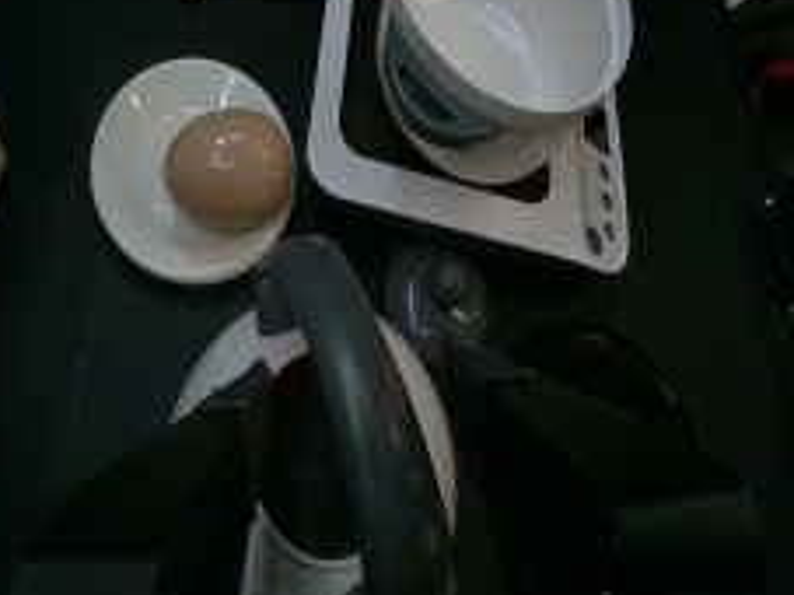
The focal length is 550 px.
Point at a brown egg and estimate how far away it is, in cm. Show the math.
Position in the image: (229, 169)
Edges: (166, 169), (288, 169)
Apparent size = 288 - 166 = 122 px
Physical size ~ 6.5 cm
Distance = focal length * physical size / apparent size = 550 * 6.5 / 122 = 29.3 cm
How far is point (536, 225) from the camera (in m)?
0.33
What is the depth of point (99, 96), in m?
0.34
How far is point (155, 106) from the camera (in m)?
0.33
